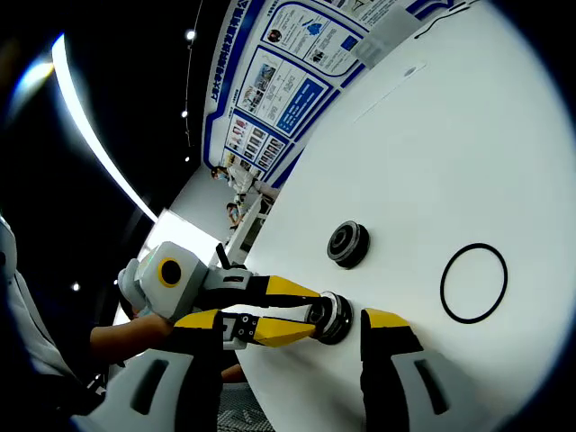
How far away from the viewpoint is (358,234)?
158 millimetres

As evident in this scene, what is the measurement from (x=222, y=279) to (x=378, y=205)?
17.5 centimetres

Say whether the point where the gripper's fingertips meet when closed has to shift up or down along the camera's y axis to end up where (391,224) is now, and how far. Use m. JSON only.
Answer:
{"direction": "up", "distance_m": 0.060}

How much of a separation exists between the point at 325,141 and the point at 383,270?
0.55 metres

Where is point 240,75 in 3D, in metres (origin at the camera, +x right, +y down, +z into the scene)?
(-0.677, -1.972, 1.900)

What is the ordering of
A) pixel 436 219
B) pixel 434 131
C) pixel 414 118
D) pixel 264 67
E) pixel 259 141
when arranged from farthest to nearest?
pixel 259 141, pixel 264 67, pixel 414 118, pixel 434 131, pixel 436 219

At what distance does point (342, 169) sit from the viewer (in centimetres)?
32.2

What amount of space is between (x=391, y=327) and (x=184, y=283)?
6.54 inches

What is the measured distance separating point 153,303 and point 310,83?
95.13 inches

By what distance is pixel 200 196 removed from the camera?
13.071 ft

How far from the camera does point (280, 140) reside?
2.81 meters

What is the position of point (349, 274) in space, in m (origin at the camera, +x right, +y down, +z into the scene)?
(0.053, 0.047, 0.164)

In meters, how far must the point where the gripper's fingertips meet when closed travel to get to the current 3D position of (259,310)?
0.21

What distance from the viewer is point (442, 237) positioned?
95 mm

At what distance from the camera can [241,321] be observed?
0.452 feet

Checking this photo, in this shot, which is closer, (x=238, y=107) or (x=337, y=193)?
(x=337, y=193)

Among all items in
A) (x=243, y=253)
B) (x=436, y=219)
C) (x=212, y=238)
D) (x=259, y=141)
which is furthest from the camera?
(x=212, y=238)

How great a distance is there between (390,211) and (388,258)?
48 millimetres

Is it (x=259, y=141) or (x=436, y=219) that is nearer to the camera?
(x=436, y=219)

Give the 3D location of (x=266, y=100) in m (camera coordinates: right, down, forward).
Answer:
(-0.338, -1.680, 2.197)

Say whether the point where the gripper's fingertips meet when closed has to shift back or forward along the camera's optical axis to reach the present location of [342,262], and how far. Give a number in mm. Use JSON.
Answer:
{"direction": "forward", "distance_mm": 40}

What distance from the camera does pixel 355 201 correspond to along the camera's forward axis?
0.736 ft

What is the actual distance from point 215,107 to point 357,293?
334.8 cm

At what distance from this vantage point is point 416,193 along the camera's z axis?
136mm

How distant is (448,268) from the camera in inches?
3.16

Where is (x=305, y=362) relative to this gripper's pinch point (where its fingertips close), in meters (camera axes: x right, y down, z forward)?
(0.009, 0.064, 0.012)
